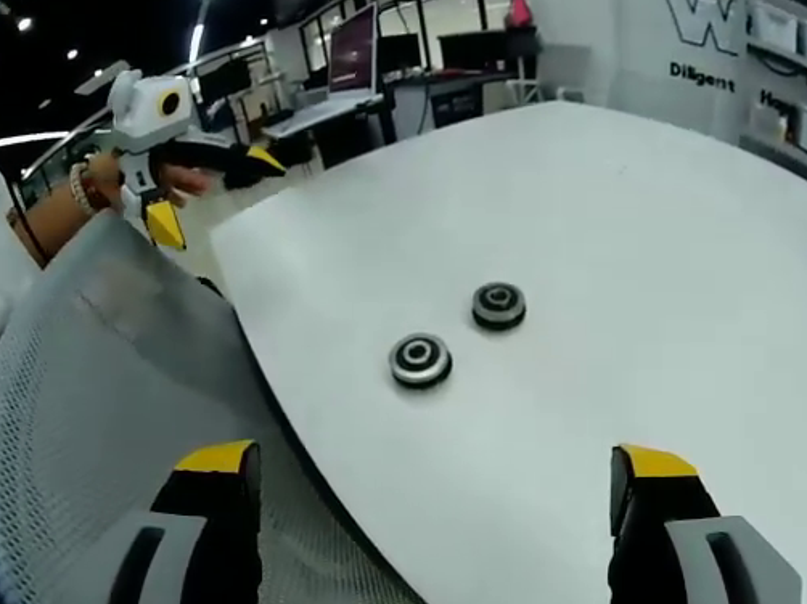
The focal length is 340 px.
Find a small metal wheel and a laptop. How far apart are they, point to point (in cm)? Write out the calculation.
Small metal wheel: pixel (420, 359), depth ≈ 22.6 cm
Laptop: pixel (352, 45), depth ≈ 70.5 cm
Offset across the image ≈ 69.7 cm
Depth offset = 70.5 - 22.6 = 47.9 cm
Distance = √(offset across the image² + depth offset²) = √(69.7² + 47.9²) = 84.6 cm
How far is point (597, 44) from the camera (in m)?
1.685
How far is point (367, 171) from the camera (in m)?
0.606
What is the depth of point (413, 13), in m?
3.441
